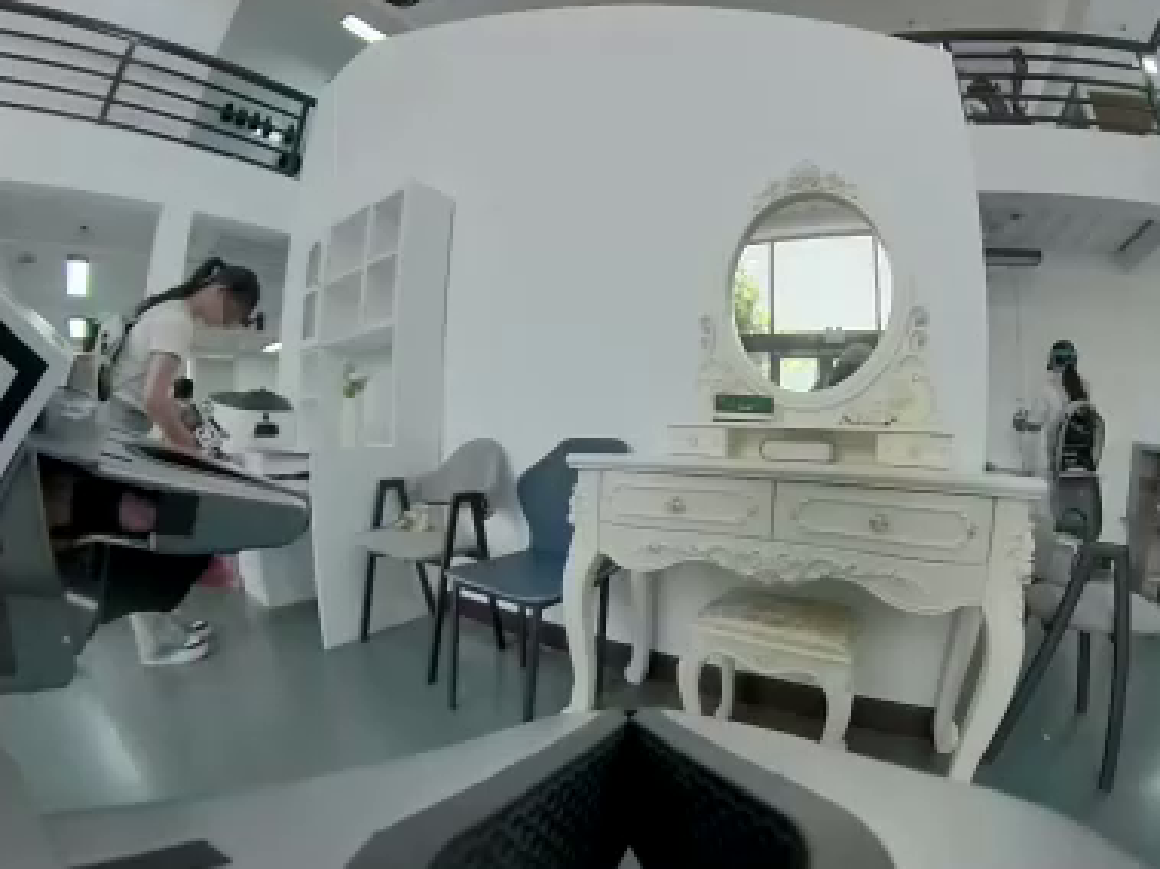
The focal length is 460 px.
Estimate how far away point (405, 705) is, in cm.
104.0
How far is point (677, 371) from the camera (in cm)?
105.8
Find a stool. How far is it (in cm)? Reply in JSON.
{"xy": [760, 631], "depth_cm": 73.9}
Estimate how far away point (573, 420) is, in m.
1.206
